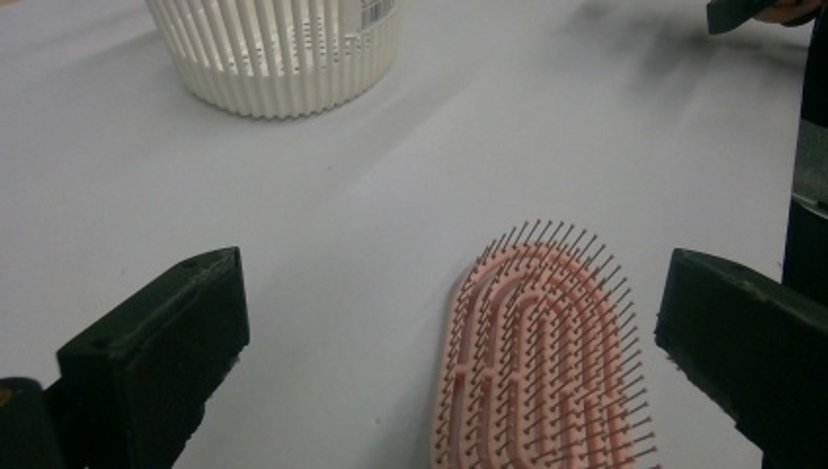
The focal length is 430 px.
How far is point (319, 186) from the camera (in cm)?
22.3
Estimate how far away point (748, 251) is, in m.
0.227
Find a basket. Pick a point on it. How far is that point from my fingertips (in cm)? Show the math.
Where the fingertips would meet: pixel (450, 262), depth ≈ 11.4 cm
Basket: pixel (278, 57), depth ≈ 21.4 cm
Ahead = object depth - fingertip depth = 21.4 - 11.4 = 10.0 cm
Right of the fingertips ≈ -7.9 cm
Down from the fingertips ≈ -9.7 cm
Total distance = √(ahead² + right² + down²) = √(10.0² + (-7.9)² + (-9.7)²) = 16.0 cm
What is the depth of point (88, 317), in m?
0.169
